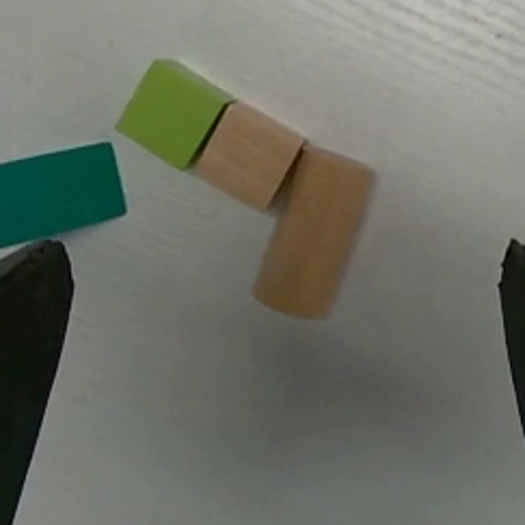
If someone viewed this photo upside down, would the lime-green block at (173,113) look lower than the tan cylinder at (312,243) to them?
Yes
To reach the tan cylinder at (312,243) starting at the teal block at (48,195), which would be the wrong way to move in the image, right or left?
Left
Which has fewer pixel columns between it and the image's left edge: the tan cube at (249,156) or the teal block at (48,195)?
The teal block
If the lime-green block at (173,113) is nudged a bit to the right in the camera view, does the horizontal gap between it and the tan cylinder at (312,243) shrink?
Yes
